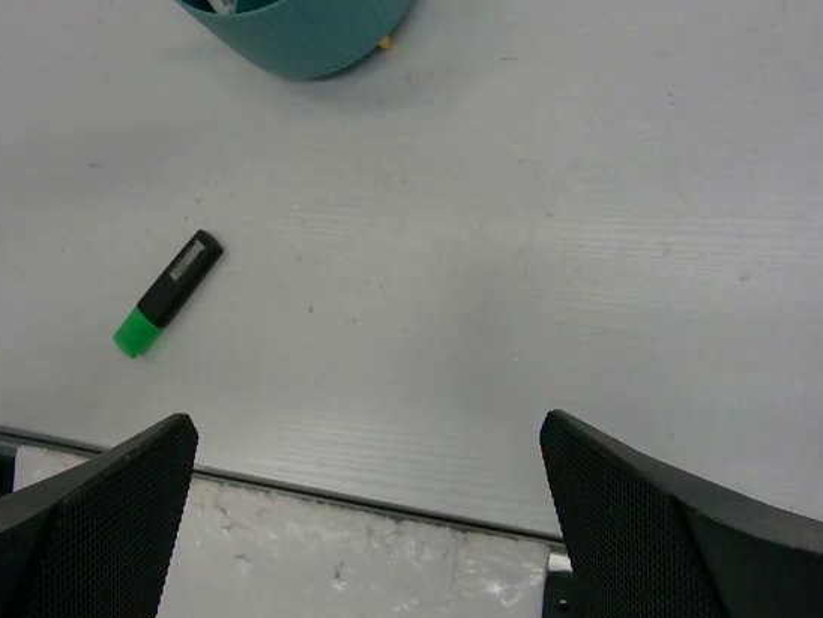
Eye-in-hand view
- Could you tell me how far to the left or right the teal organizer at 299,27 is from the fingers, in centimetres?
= 3.9 left
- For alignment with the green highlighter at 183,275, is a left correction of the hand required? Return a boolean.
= True
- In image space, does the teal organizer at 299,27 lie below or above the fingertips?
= Above
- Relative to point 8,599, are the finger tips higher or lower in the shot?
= Higher
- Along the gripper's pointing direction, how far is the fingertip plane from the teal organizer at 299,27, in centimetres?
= 25.3
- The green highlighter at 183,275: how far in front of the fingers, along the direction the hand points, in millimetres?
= 216
